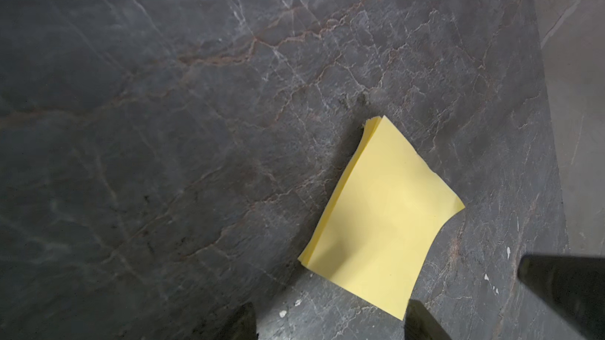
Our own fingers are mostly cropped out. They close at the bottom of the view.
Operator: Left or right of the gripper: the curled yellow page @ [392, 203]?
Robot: right
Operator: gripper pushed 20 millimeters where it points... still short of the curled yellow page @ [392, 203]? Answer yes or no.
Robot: yes
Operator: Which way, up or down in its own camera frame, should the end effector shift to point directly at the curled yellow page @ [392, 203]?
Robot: up
